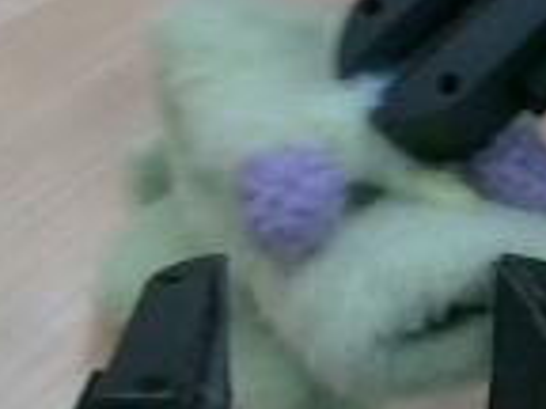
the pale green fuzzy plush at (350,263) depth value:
11 centimetres
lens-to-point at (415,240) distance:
11 centimetres
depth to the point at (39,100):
22 centimetres
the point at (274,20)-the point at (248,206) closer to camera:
the point at (248,206)
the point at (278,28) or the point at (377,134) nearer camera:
the point at (377,134)
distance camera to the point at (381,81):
12 centimetres
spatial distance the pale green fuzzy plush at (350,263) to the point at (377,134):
2 centimetres
